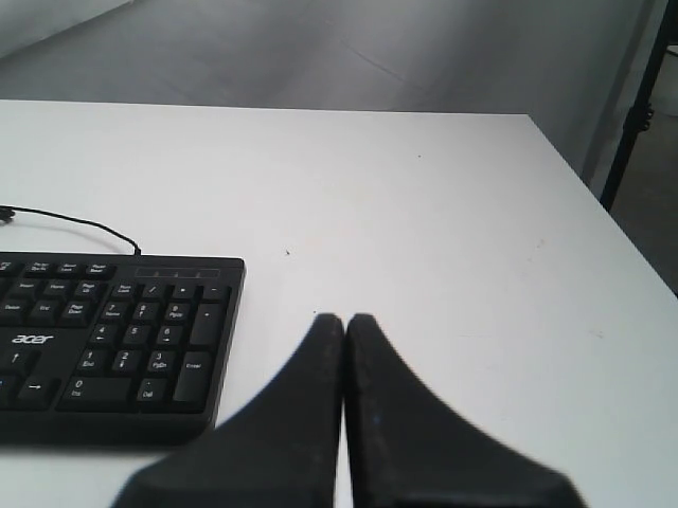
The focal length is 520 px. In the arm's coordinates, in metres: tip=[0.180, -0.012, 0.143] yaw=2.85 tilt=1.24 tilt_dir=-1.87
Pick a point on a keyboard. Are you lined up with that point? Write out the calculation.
Keyboard: pixel (117, 344)
Going straight down, the gripper lands: below the picture
Error right in the picture ≈ -0.124 m
Error up in the picture ≈ 0.127 m
Picture right, in the arm's axes = (cos(yaw), sin(yaw)) = (cos(2.85), sin(2.85)) = (-0.958, 0.287)
Picture up, in the arm's axes = (-sin(yaw), cos(yaw)) = (-0.287, -0.958)
Move = error right · picture right + error up · picture up = -0.124 · (-0.958, 0.287) + 0.127 · (-0.287, -0.958) = (0.082, -0.157) m
New position = tip + move = (0.180, -0.012) + (0.082, -0.157) = (0.262, -0.169) m
Distance to move = √(0.082² + (-0.157)²) = 0.177 m
Lined up (within 0.02 m)? 0.177 ≥ 0.02, so no
